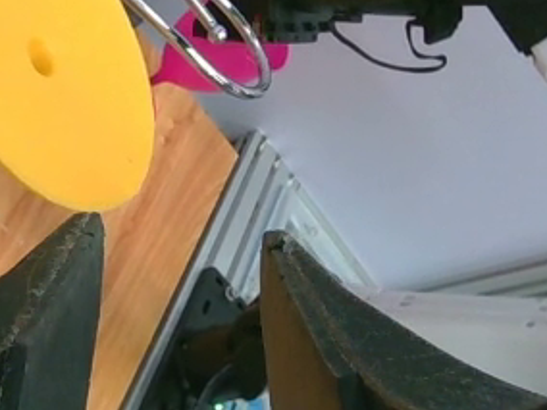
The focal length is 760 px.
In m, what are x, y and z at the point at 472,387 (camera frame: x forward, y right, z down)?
(0.077, 0.019, 0.018)

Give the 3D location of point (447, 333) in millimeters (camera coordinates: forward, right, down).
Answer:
(537, 116, 86)

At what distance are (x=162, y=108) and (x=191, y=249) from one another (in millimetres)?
144

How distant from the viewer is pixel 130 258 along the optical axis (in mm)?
651

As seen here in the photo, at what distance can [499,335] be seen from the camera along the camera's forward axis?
51.7cm

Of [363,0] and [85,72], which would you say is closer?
[85,72]

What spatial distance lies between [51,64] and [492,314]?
0.425m

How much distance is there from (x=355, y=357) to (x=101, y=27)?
0.129 m

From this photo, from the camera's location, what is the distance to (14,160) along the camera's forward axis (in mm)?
140

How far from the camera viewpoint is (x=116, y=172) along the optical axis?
0.560 ft

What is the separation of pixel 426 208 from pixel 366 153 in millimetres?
99

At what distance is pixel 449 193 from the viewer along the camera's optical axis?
87.8 cm

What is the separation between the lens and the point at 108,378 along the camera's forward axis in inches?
23.45

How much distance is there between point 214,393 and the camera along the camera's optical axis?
25.15 inches

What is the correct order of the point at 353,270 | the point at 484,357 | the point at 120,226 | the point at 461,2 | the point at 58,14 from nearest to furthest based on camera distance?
the point at 58,14 → the point at 461,2 → the point at 484,357 → the point at 120,226 → the point at 353,270

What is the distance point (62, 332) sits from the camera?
0.102m

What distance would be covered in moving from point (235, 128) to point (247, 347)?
14.05 inches

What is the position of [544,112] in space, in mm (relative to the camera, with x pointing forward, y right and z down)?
(780, 267, -94)

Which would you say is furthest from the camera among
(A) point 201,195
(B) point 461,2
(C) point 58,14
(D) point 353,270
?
(D) point 353,270

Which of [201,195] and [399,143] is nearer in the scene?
[201,195]

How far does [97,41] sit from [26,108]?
4.0 centimetres

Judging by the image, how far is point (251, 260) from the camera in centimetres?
79.4

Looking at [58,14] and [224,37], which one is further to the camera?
[224,37]
